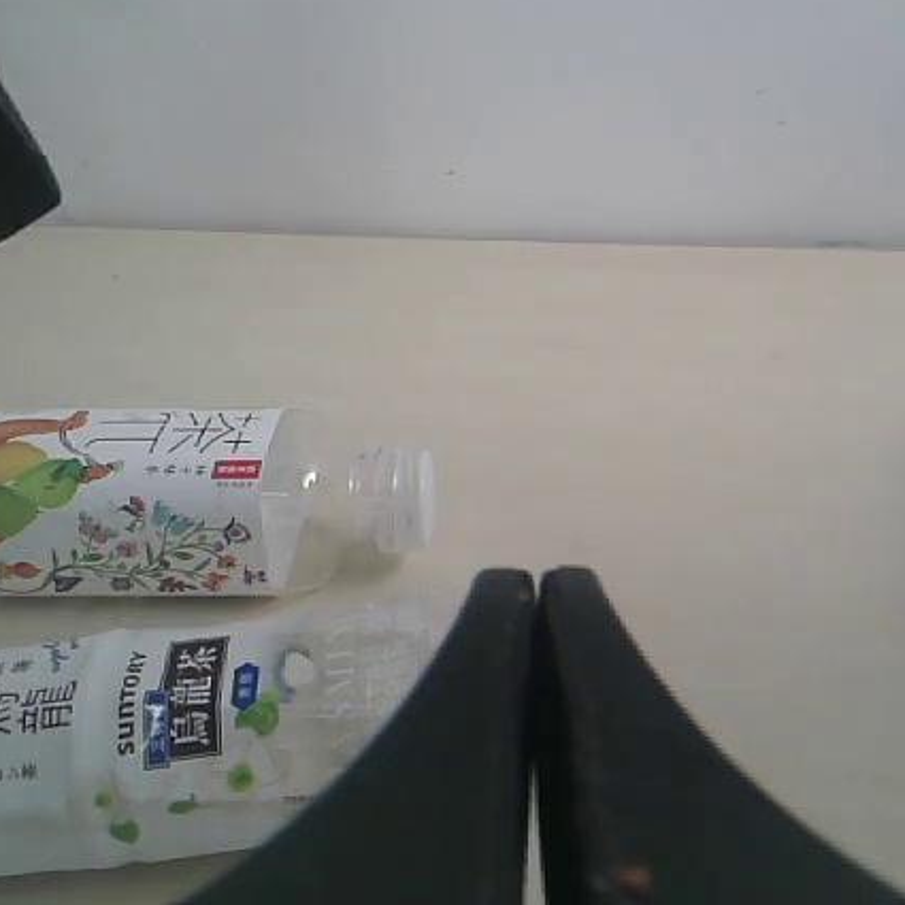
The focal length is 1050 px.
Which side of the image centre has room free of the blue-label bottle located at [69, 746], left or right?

Right.

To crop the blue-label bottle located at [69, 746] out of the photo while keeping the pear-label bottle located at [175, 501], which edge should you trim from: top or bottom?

Bottom.

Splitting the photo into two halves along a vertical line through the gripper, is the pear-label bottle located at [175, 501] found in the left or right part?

Left.

